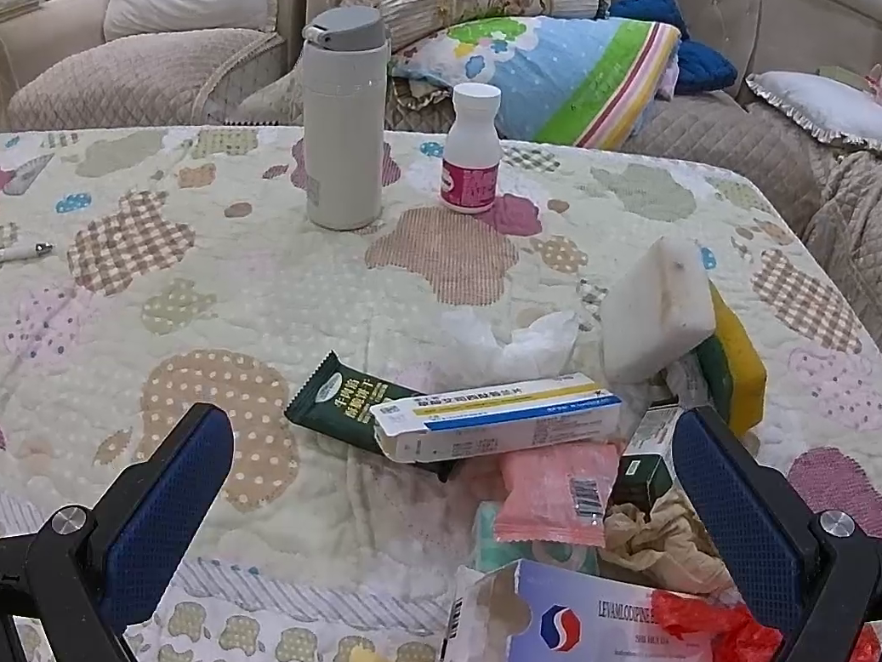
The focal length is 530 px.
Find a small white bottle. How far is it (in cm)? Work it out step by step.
Pixel: (471, 156)
Endpoints: (465, 211), (480, 83)
Apparent size = sqrt((480 - 465)**2 + (211 - 83)**2) = 129 px
Real size ~ 11.1 cm
Depth = focal length * real size / apparent size = 530 * 11.1 / 129 = 45.6 cm
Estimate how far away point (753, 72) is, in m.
1.523
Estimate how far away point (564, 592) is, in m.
0.163
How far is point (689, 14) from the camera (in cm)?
136.8
